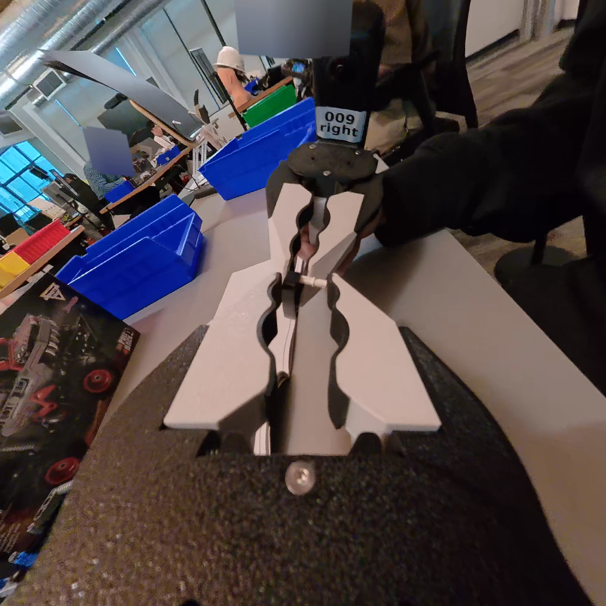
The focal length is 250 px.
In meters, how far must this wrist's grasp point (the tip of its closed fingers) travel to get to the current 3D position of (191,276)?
0.359

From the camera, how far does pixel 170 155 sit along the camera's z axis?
132.47 inches

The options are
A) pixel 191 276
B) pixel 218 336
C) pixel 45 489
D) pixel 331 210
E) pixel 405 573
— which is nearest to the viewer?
pixel 405 573

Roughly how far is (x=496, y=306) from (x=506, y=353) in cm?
3.8

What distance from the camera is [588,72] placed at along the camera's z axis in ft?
0.717

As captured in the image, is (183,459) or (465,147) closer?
(183,459)

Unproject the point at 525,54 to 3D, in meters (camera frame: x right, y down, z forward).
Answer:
(2.060, -2.309, 2.359)

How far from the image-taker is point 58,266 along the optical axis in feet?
5.636

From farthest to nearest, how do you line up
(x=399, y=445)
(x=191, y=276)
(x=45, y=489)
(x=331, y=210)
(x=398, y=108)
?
(x=398, y=108) > (x=191, y=276) > (x=45, y=489) > (x=331, y=210) > (x=399, y=445)

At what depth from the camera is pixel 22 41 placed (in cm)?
393.8

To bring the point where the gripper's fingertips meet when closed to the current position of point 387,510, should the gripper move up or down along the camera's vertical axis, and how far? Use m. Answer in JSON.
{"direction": "down", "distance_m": 0.052}

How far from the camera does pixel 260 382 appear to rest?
0.242 feet

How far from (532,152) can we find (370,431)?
0.319 metres

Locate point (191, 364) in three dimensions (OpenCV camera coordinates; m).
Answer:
(-0.035, 0.019, 0.079)

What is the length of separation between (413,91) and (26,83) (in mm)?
7472

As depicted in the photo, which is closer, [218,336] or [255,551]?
[255,551]

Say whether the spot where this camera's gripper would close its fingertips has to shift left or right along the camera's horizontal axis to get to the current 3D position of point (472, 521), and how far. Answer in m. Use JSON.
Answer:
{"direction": "right", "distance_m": 0.030}

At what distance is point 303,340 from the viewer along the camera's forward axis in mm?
248

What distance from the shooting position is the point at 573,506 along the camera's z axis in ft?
0.371

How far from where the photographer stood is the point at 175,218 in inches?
22.25

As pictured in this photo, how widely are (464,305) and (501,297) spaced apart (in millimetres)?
25

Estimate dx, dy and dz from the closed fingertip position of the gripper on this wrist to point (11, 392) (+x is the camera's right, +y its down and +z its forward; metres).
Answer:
(-0.278, 0.100, 0.090)

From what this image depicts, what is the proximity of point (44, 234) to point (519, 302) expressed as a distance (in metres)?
2.384

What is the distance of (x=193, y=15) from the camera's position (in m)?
4.863

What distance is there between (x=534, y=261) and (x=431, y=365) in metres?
1.185

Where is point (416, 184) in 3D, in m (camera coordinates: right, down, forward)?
(0.113, -0.118, 0.255)

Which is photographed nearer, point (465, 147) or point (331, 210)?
point (331, 210)
